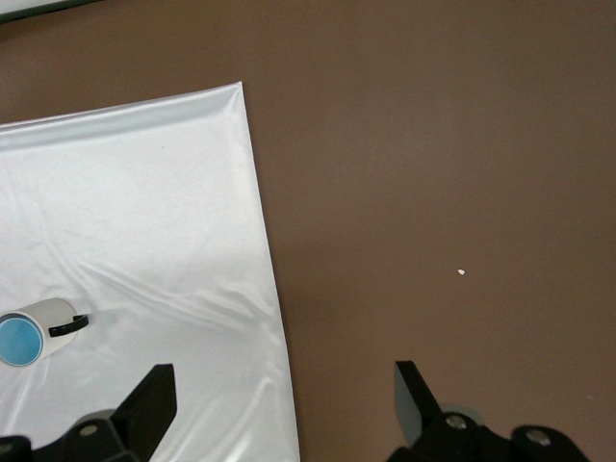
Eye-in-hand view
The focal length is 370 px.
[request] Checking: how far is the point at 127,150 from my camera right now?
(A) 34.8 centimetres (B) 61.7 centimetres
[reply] (B) 61.7 centimetres
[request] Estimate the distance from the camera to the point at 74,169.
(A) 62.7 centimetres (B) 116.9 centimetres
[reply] (A) 62.7 centimetres
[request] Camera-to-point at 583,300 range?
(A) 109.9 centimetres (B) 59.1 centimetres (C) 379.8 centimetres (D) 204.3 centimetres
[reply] (B) 59.1 centimetres
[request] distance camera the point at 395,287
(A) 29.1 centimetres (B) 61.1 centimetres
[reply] (B) 61.1 centimetres
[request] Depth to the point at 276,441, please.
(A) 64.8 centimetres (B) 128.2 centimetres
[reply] (A) 64.8 centimetres
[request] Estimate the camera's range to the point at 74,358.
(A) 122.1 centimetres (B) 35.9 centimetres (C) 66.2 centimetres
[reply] (C) 66.2 centimetres
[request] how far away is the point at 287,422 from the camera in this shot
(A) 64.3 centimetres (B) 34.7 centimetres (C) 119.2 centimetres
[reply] (A) 64.3 centimetres
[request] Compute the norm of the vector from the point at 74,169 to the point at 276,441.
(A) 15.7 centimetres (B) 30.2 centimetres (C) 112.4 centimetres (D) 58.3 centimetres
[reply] (D) 58.3 centimetres
